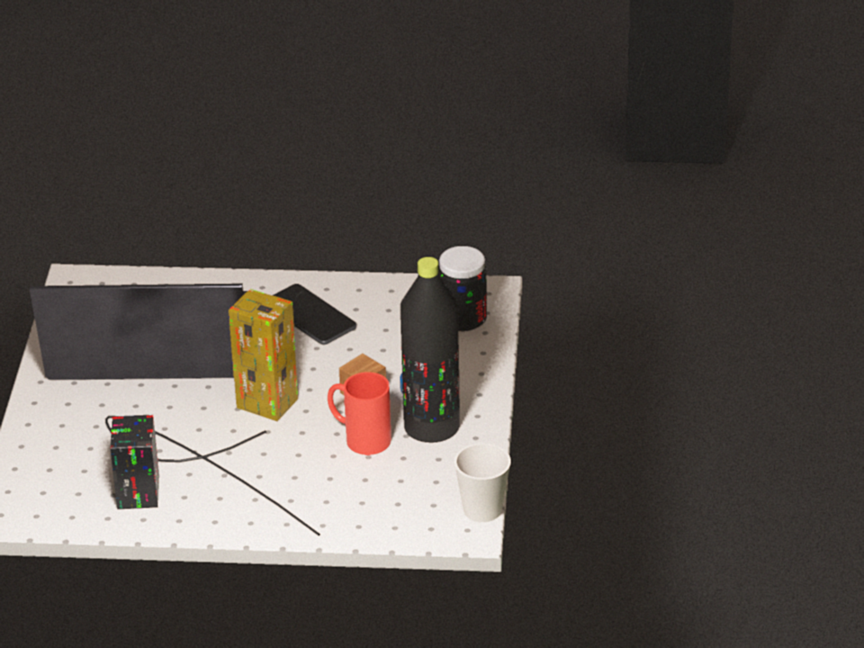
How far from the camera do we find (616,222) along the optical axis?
6207mm

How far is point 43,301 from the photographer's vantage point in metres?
4.241

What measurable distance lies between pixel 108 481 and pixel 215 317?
310mm

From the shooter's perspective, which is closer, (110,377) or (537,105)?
(110,377)

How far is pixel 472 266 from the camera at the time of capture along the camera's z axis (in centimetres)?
439.4

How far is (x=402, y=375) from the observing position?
4.195 metres

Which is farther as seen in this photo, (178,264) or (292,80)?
(292,80)

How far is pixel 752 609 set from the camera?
16.987ft

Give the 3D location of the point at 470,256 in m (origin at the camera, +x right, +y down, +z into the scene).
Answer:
(0.062, -0.110, 4.418)

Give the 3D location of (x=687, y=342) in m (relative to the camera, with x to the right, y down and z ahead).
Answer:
(0.545, 0.039, 5.845)

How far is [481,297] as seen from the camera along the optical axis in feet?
14.533

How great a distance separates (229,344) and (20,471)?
38.6 centimetres

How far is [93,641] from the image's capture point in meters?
5.142

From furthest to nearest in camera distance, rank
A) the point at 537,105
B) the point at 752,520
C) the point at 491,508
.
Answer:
the point at 537,105 → the point at 752,520 → the point at 491,508

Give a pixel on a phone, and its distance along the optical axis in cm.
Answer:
(316,315), 448.8 cm

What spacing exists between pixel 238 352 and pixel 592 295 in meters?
1.870

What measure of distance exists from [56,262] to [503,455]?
2.288 m

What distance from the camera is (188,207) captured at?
628.7cm
